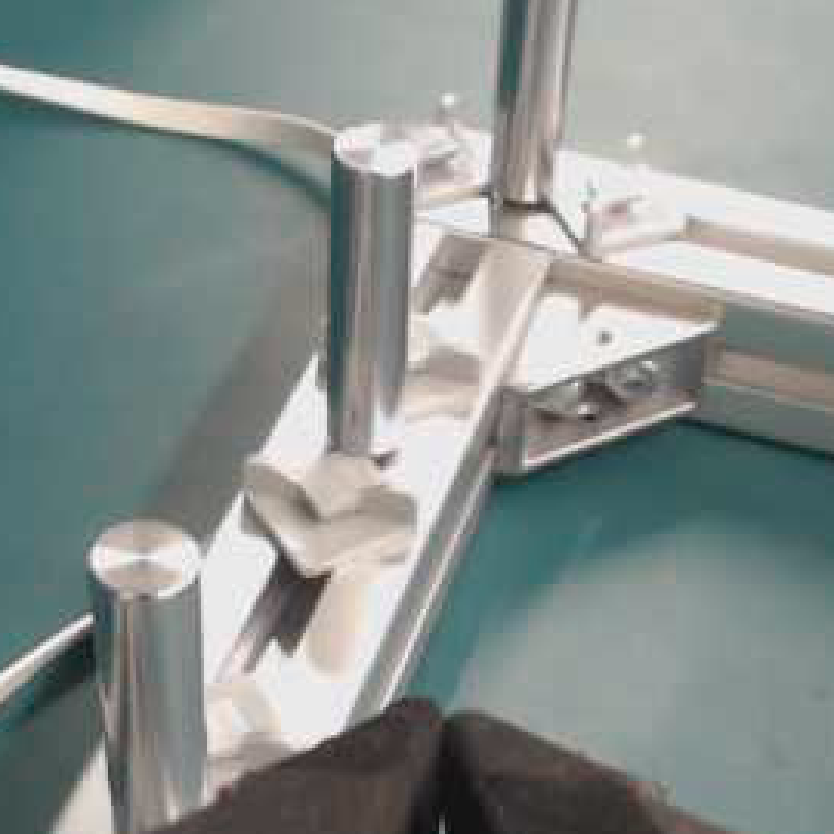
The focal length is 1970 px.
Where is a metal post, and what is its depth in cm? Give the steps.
Position in the image: (143, 566)
Opposite edges: (99, 681), (201, 674)
Span in the image = sqrt((201 - 99)^2 + (681 - 674)^2) = 102 px
Actual span ≈ 1.1 cm
Depth = focal length * actual span / span in the image = 1970 * 1.1 / 102 = 21.2 cm
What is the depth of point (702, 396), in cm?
34.7
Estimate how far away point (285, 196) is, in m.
0.40
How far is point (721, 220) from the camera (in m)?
0.34
